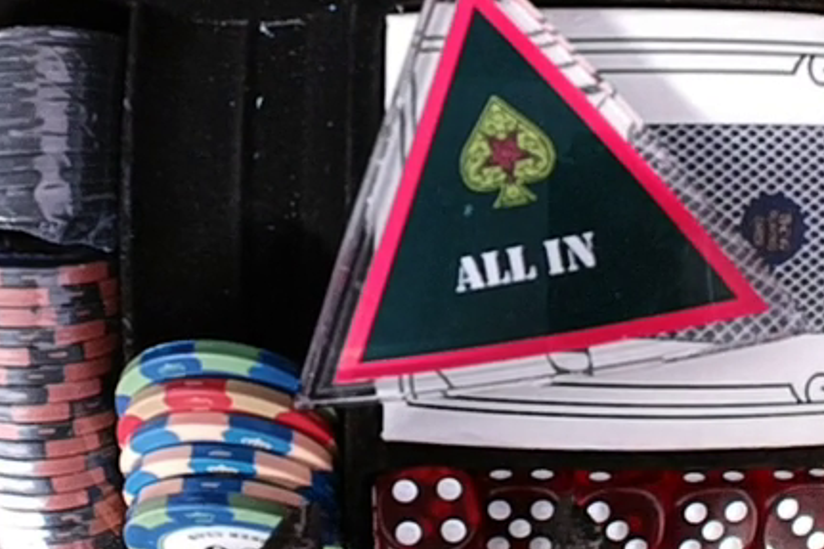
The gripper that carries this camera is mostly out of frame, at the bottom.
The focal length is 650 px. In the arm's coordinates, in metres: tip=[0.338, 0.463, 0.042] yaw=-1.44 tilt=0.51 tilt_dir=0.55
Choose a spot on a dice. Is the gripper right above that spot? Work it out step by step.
Dice: pixel (427, 505)
Spot straight below the gripper: (437, 537)
Offset right in the picture ≈ -0.002 m
Offset up in the picture ≈ 0.005 m
Picture right, in the arm's axes = (cos(yaw), sin(yaw)) = (cos(-1.44), sin(-1.44)) = (0.130, -0.991)
Picture up, in the arm's axes = (-sin(yaw), cos(yaw)) = (0.991, 0.130)
Move = offset right * picture right + offset up * picture up = -0.002 * (0.130, -0.991) + 0.005 * (0.991, 0.130) = (0.005, 0.003) m
Target = tip + move = (0.338, 0.463) + (0.005, 0.003) = (0.343, 0.466) m
Distance to move = sqrt(0.005^2 + 0.003^2) = 0.006 m
Lined up (within 0.02 m)? 0.006 < 0.02, so yes
